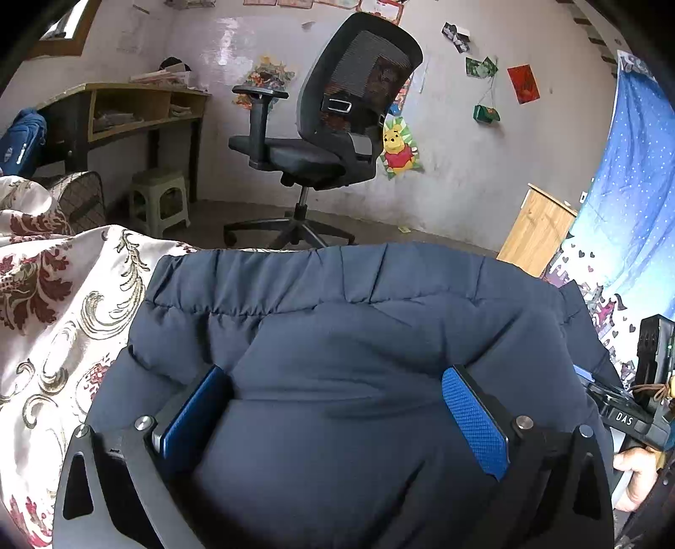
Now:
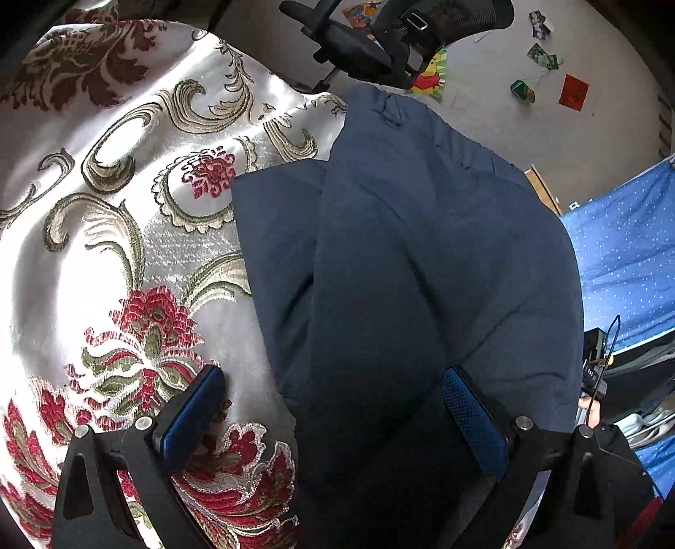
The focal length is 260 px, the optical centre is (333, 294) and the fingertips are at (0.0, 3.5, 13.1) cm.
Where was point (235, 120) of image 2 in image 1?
[131, 317]
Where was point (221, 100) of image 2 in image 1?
[117, 303]
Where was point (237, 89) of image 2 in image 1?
[131, 286]
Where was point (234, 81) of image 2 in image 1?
[129, 278]
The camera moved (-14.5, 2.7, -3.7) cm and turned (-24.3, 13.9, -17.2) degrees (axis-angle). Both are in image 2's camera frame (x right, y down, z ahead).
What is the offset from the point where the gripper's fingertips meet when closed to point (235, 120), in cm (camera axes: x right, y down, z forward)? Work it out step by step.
Same point in image 1: (131, 317)
Lens distortion: too large to triangulate
Depth by eye ≈ 14.9 cm
Right of the camera ≈ -7.2 cm
Down from the camera ≈ -12.8 cm
Offset = (right, down, depth) - fingertips = (-7.2, -12.8, 14.9) - (0.0, 3.5, 13.1) = (-7.2, -16.3, 1.8) cm
Would the fingertips close on that exact spot? no
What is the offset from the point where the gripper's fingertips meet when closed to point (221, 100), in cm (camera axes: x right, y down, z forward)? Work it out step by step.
Same point in image 1: (117, 303)
Lens distortion: too large to triangulate
Depth by eye ≈ 14.3 cm
Right of the camera ≈ -8.5 cm
Down from the camera ≈ -14.8 cm
Offset = (right, down, depth) - fingertips = (-8.5, -14.8, 14.3) - (0.0, 3.5, 13.1) = (-8.5, -18.3, 1.2) cm
Would the fingertips close on that exact spot? no
